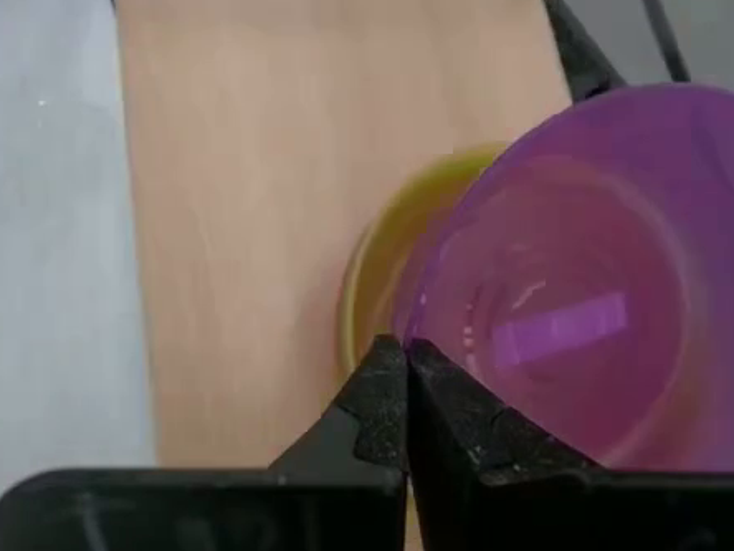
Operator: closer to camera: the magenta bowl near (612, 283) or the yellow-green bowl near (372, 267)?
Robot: the magenta bowl
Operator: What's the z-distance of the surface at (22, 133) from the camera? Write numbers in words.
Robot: twenty centimetres
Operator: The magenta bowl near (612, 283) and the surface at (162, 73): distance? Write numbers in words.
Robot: nineteen centimetres
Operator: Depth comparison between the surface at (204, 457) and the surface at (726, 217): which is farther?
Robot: the surface at (204, 457)
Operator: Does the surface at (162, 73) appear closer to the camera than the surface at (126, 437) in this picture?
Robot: nope
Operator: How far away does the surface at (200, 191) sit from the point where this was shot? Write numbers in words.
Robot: twenty-one centimetres
